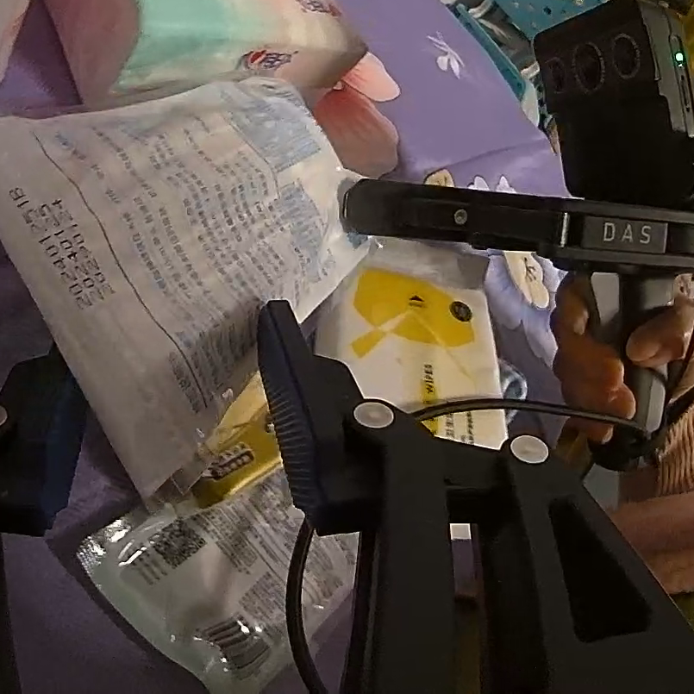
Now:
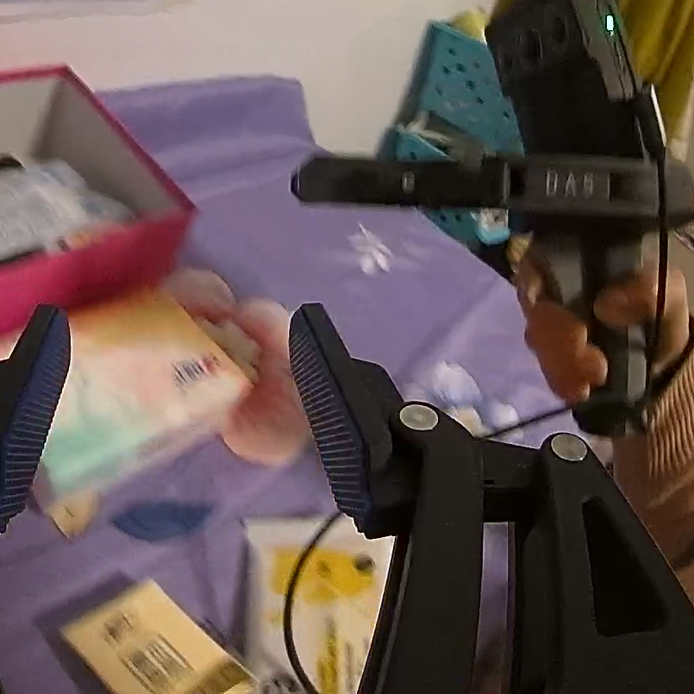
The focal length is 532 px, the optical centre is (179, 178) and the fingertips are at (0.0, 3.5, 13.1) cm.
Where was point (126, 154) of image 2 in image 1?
out of view
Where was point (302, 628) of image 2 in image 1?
[393, 370]
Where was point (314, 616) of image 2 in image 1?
[406, 356]
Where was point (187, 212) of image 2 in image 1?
out of view
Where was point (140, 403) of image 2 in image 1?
out of view
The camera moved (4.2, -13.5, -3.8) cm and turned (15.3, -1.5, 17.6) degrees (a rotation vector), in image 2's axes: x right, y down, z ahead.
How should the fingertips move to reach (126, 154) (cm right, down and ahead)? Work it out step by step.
In image 1: out of view, so can't triangulate
Estimated depth ≈ 36.9 cm
Right of the camera = (x - centre x) × depth / focal length = (126 - 179) × 36.9 / 532 = -3.7 cm
Down from the camera = (y - centre y) × depth / focal length = (154 - 178) × 36.9 / 532 = -1.7 cm
Offset = (right, down, depth) - fingertips = (-3.7, -1.7, 36.9) - (0.0, 3.5, 13.1) = (-3.7, -5.2, 23.8) cm
Between the fingers? no
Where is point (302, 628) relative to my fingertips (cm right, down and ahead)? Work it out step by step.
In image 1: (393, 370)
Lens distortion: too large to triangulate
Estimated depth ≈ 18.1 cm
Right of the camera ≈ 5.9 cm
Down from the camera ≈ 21.5 cm
Offset = (right, down, depth) - fingertips = (5.9, 21.5, 18.1) - (0.0, 3.5, 13.1) = (5.9, 18.0, 5.0) cm
Between the fingers? no
